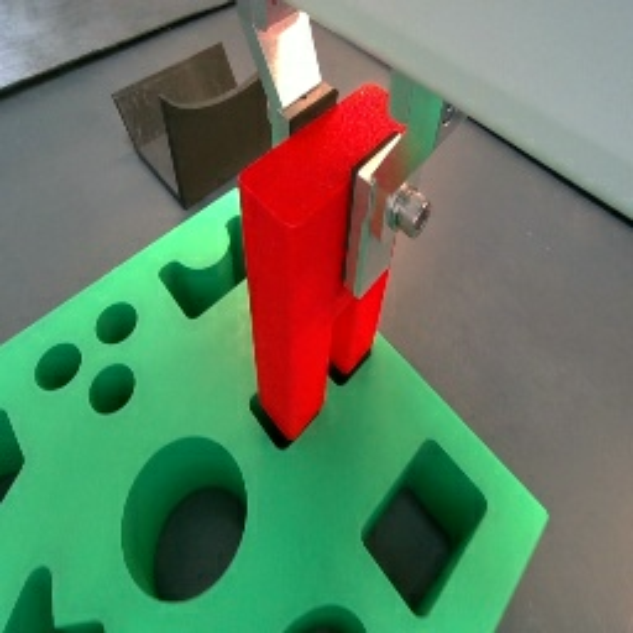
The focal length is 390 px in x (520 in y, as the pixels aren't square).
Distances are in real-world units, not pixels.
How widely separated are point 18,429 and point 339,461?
5.97 inches

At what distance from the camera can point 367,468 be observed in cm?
17.9

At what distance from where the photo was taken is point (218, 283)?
24.6 centimetres

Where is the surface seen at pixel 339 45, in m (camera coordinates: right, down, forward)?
(0.039, -0.257, 0.483)

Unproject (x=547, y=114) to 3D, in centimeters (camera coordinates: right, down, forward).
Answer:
(3.9, -2.5, 6.3)

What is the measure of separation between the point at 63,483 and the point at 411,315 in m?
0.226

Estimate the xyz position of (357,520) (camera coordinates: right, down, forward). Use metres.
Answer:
(0.021, 0.066, 0.168)

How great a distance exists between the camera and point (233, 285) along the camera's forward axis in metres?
0.265

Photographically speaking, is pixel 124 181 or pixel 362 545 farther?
pixel 124 181

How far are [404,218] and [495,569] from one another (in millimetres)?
123

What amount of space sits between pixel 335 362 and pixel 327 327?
0.052 metres

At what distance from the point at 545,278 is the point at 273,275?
276 millimetres

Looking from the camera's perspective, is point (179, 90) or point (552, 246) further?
point (179, 90)

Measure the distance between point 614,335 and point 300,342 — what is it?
0.273 m

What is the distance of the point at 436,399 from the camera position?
0.198 m

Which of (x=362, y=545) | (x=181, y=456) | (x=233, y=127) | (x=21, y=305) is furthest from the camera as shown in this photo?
(x=233, y=127)

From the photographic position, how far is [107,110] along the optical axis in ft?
1.306

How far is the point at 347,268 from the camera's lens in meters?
0.136

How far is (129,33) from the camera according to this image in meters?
0.456

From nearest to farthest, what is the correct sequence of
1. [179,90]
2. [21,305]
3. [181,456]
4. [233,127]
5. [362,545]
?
[362,545], [181,456], [21,305], [233,127], [179,90]

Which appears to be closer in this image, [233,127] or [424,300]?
[424,300]

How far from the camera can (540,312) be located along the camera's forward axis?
29.4 centimetres

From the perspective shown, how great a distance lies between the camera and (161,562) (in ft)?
0.662
